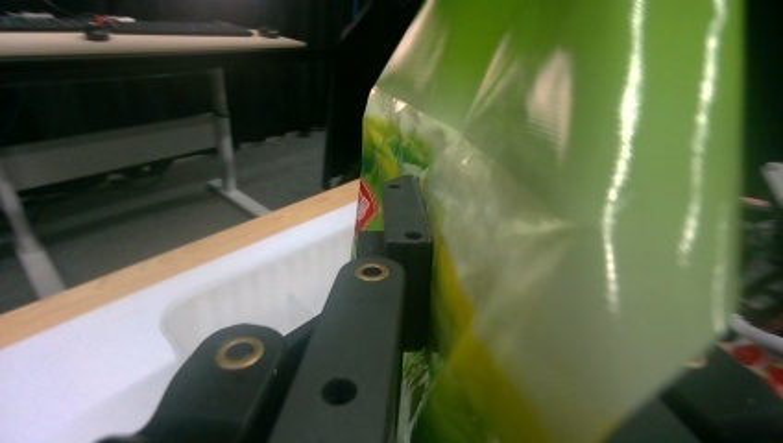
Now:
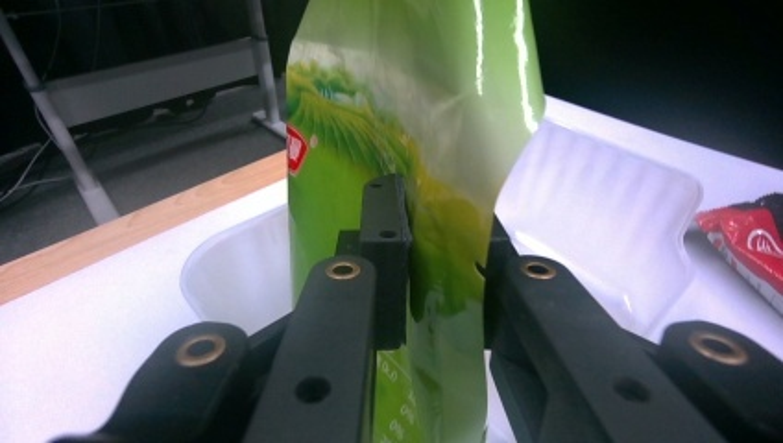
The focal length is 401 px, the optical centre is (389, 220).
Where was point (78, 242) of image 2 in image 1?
[51, 303]
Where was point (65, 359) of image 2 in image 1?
[44, 396]
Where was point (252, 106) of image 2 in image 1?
[208, 174]
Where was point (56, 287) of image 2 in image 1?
[35, 339]
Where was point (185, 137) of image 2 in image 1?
[139, 203]
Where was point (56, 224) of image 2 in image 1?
out of view
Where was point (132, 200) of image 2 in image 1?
[76, 265]
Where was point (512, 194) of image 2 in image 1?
hidden
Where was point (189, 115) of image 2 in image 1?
[144, 181]
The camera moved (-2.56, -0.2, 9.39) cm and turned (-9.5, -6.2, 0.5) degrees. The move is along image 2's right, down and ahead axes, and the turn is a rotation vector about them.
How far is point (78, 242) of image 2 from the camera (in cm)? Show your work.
In image 1: (51, 303)
Lens distortion: small
Corrected for the turn = (51, 303) rotated by (9.5, 6.2, -0.5) degrees = (125, 234)
Parallax in x = 125 - 78 = 47 px
Pixels from centre = 125 - 389 = -264 px
Depth = (focal length * move right - pixels from centre * move ahead) / parallax = (401 * (-2.56) - (-264) * 9.39) / 47 = (-1026.56 - (-2478.96)) / 47 = 1452.4 / 47 = 30.9 cm
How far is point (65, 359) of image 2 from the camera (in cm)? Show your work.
In image 1: (44, 396)
Lens distortion: small
Corrected for the turn = (44, 396) rotated by (9.5, 6.2, -0.5) degrees = (130, 314)
Parallax in x = 130 - 65 = 65 px
Pixels from centre = 130 - 389 = -259 px
Depth = (focal length * move right - pixels from centre * move ahead) / parallax = (401 * (-2.56) - (-259) * 9.39) / 65 = (-1026.56 - (-2432.01)) / 65 = 1405.45 / 65 = 21.6 cm
